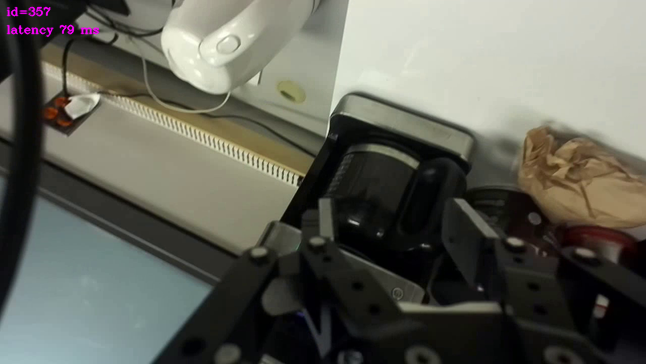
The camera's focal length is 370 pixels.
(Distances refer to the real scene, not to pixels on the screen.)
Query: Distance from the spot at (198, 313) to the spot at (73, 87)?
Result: 38.9 in
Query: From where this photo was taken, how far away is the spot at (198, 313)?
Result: 3.6 in
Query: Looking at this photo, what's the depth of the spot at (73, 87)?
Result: 34.1 in
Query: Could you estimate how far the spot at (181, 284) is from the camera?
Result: 31.0 in
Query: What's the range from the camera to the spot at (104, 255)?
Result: 31.4 in
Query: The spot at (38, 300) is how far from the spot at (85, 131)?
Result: 14.4 in
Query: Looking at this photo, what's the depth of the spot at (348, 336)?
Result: 3.6 in
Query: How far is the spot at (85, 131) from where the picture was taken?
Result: 32.6 in
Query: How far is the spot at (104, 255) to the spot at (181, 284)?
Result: 7.1 in
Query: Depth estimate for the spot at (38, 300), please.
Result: 29.9 in
